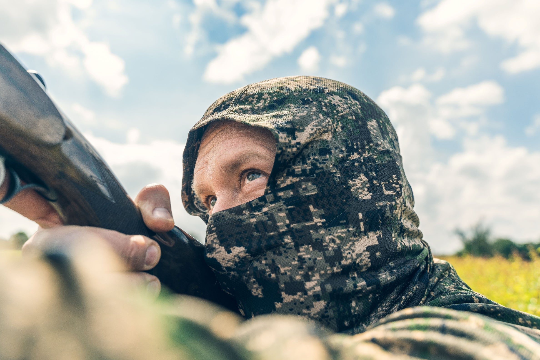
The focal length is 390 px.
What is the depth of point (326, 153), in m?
0.483
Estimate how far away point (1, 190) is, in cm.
32.7
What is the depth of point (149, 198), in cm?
41.7
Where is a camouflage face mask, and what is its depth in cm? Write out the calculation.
Location: (323, 212)
Edge pixels: (243, 87), (388, 314)
Size in the image = √((388 − 243)² + (314 − 87)²) = 269 px
Actual size ≈ 32.0 cm
Depth = focal length × actual size / size in the image = 390 × 32.0 / 269 = 46.4 cm
